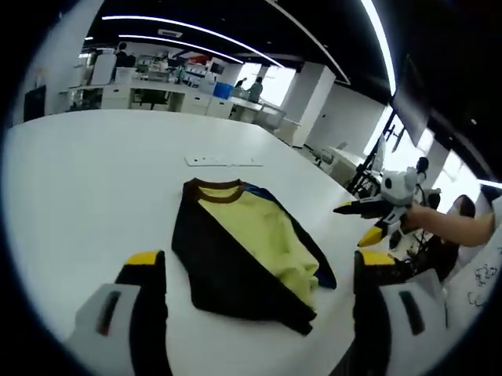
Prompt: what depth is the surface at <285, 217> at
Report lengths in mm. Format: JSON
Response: {"answer_mm": 329}

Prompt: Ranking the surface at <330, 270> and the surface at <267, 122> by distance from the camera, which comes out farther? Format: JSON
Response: {"answer": "surface at <267, 122>"}

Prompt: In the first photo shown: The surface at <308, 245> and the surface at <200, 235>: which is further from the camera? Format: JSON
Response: {"answer": "surface at <308, 245>"}

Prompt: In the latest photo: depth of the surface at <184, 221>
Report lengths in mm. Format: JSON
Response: {"answer_mm": 263}

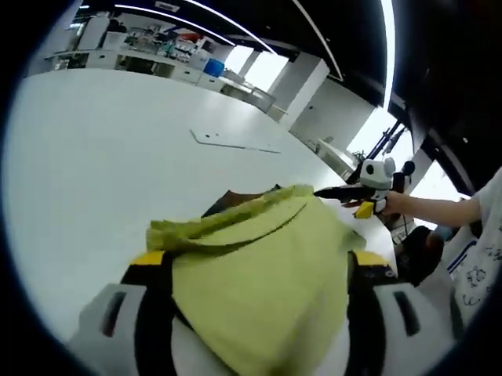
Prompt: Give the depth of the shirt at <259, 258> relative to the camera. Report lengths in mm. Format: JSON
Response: {"answer_mm": 161}

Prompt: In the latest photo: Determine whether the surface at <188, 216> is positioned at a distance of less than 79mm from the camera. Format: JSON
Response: {"answer": false}

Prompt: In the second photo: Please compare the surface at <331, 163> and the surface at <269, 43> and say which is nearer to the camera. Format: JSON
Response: {"answer": "surface at <331, 163>"}

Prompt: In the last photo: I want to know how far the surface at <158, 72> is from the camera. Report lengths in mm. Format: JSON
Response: {"answer_mm": 1788}

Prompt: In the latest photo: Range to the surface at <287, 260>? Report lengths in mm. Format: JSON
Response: {"answer_mm": 178}

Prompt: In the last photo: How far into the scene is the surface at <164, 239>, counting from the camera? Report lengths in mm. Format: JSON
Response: {"answer_mm": 113}

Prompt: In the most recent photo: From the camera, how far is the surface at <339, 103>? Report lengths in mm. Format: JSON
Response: {"answer_mm": 4214}

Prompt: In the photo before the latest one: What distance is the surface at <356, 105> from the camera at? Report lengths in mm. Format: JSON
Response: {"answer_mm": 3994}

